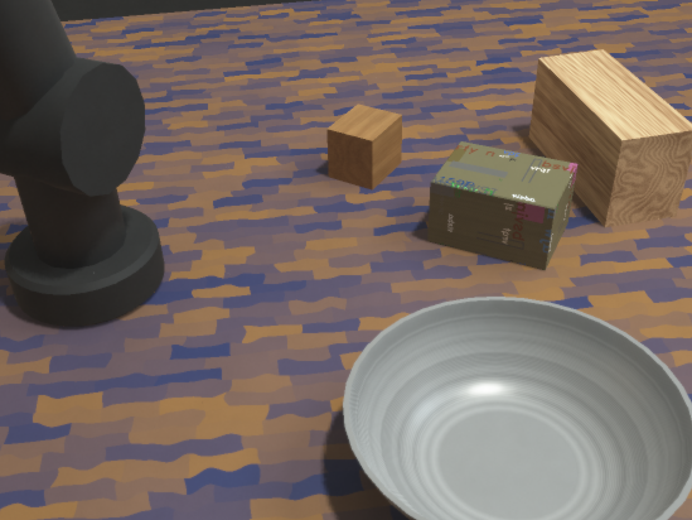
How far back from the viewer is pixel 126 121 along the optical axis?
52.5cm

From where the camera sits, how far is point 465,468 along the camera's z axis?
0.457m

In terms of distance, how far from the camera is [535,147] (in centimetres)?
73.6

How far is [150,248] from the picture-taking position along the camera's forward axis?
0.574 metres

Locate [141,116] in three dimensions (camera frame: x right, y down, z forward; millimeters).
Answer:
(-131, -92, 538)

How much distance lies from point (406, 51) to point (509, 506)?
0.582 m

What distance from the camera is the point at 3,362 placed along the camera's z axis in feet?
1.752

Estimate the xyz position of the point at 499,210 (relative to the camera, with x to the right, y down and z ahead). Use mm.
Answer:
(105, -34, 587)

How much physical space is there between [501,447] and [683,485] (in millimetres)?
100

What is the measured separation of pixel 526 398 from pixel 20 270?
13.15 inches

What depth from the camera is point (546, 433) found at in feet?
1.562

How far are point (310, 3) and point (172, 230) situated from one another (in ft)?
1.583

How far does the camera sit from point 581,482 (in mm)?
449

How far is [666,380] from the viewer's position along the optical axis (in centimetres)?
45.1

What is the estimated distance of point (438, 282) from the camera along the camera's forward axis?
592 millimetres

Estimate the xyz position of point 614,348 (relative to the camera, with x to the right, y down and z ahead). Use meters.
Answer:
(0.149, 0.049, 0.479)

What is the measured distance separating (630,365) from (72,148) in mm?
336
